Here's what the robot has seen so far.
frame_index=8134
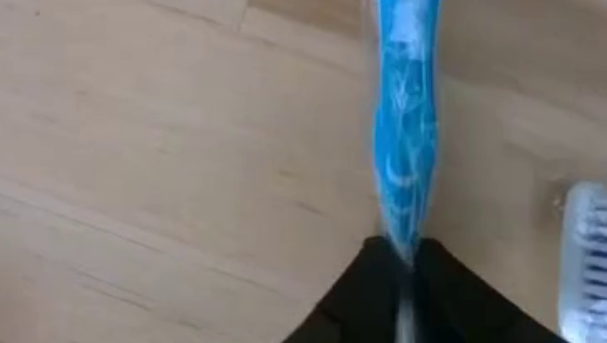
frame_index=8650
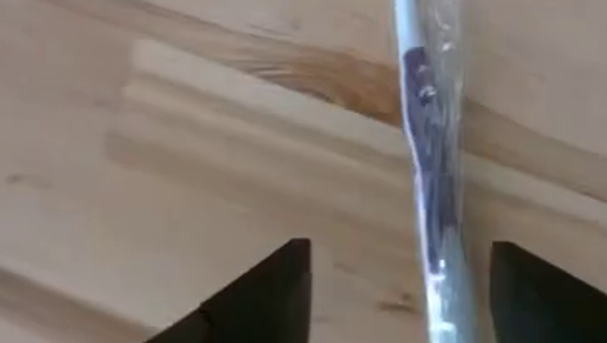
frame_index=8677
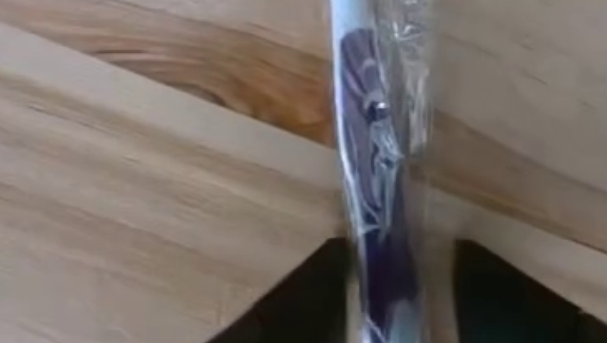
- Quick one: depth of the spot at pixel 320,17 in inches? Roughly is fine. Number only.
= 4
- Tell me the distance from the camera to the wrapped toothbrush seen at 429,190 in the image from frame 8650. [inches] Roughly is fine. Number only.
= 6
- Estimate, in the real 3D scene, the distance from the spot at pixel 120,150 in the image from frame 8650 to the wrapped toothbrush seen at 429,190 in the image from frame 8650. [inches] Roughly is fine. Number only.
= 4
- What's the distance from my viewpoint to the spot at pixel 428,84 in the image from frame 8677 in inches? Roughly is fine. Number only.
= 4
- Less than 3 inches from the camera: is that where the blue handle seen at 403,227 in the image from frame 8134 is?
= Nope.
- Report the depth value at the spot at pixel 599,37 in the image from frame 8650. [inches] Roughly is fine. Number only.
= 6
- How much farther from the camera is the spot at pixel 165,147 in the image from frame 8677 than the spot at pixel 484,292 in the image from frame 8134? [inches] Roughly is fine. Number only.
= 1
